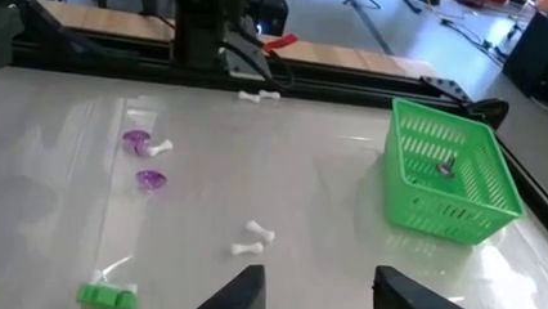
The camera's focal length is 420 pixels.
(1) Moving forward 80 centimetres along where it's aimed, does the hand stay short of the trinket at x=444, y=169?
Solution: no
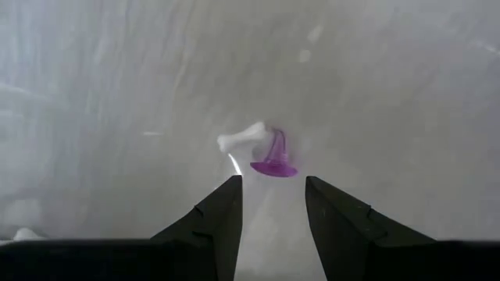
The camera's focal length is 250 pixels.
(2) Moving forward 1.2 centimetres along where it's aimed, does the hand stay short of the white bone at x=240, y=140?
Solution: yes
